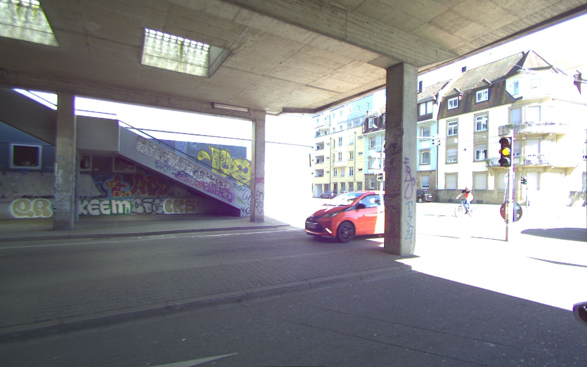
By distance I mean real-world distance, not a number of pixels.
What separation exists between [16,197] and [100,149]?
4.66 m

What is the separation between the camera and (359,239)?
866 centimetres

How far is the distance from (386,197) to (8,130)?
48.4ft

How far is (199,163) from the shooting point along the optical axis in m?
15.9

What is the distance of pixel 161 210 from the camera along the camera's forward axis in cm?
1491

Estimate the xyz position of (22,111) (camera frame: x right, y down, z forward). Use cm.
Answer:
(-905, -237, 997)

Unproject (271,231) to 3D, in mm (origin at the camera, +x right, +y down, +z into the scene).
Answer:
(-856, 1544, 10503)

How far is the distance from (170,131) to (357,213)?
10.8 metres

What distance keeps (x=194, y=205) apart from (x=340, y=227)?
31.5 feet

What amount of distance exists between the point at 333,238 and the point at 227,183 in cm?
744

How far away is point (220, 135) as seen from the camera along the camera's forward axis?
53.8 ft

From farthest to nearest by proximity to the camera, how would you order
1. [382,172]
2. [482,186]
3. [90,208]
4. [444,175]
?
[444,175], [482,186], [90,208], [382,172]

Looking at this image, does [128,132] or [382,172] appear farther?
[128,132]

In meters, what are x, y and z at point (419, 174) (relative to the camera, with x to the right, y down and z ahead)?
(18.05, -1.58, 43.83)

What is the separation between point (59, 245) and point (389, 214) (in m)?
8.15

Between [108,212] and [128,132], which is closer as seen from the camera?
[128,132]

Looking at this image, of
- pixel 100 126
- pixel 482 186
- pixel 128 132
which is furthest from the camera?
pixel 482 186

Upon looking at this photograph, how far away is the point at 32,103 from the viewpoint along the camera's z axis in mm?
10074

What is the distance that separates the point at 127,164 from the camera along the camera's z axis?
564 inches

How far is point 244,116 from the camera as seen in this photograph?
13338 millimetres

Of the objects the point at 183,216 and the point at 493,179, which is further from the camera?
the point at 493,179

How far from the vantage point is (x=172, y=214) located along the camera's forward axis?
14.2m

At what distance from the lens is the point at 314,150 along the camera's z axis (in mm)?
58238
